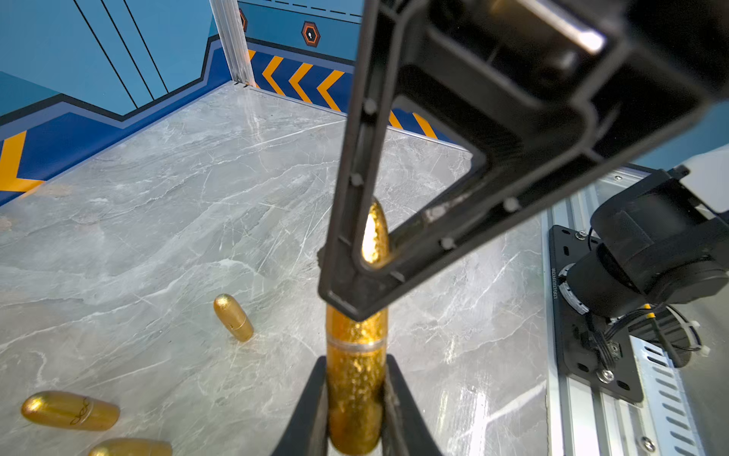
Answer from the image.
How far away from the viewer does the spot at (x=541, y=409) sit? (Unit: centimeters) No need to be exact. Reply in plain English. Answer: Depth: 24 centimetres.
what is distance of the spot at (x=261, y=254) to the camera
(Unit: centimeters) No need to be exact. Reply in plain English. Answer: 33 centimetres, roughly.
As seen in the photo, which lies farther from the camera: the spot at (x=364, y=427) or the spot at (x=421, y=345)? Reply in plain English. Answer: The spot at (x=421, y=345), I'd say.
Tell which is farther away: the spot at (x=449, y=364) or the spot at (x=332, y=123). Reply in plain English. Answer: Looks like the spot at (x=332, y=123).
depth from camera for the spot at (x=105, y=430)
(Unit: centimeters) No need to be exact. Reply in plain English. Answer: I'd say 21 centimetres.
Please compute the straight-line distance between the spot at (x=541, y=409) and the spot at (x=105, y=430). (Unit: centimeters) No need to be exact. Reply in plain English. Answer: About 38 centimetres apart.
